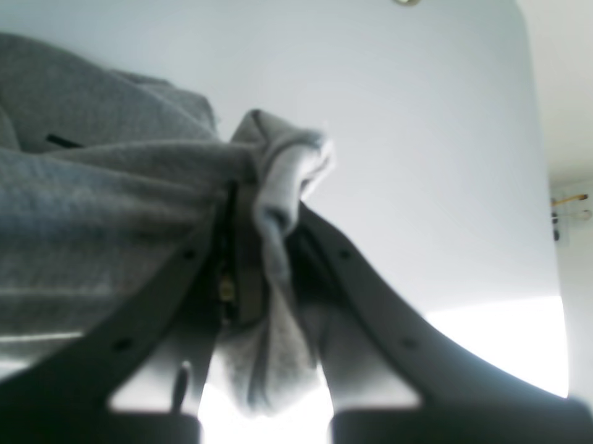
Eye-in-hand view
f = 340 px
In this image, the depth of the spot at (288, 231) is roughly 10cm.
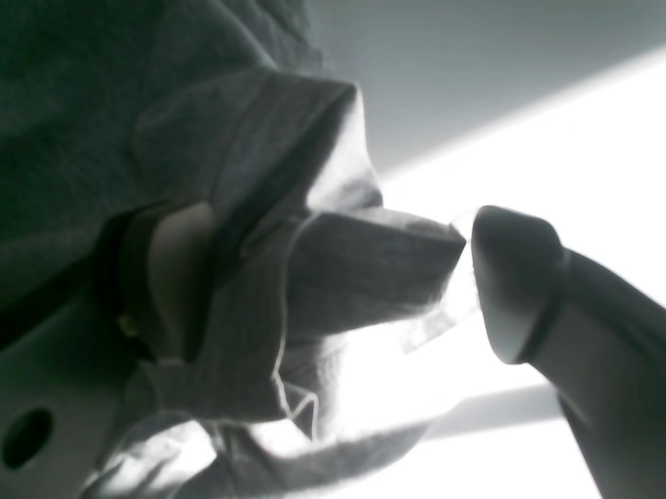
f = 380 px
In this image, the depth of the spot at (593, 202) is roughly 21cm.
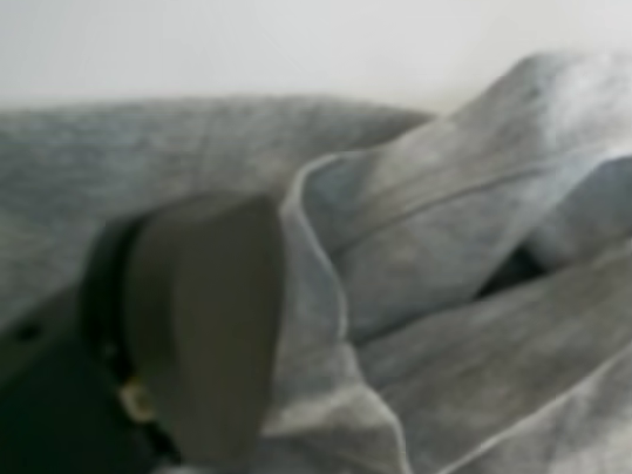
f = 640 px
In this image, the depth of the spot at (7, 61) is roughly 20cm.
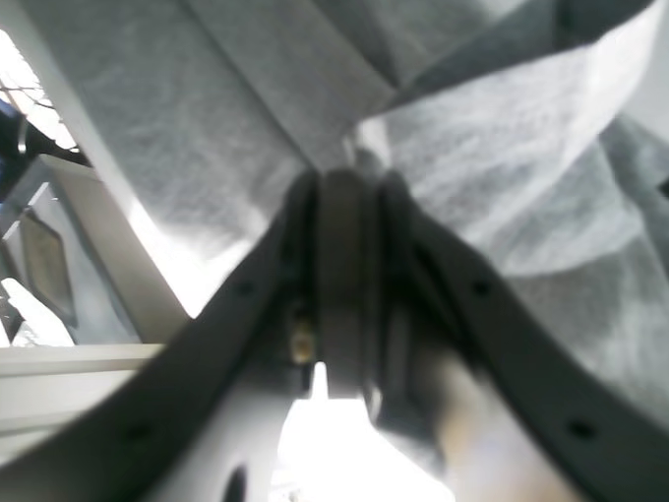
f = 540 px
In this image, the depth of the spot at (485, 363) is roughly 7cm.
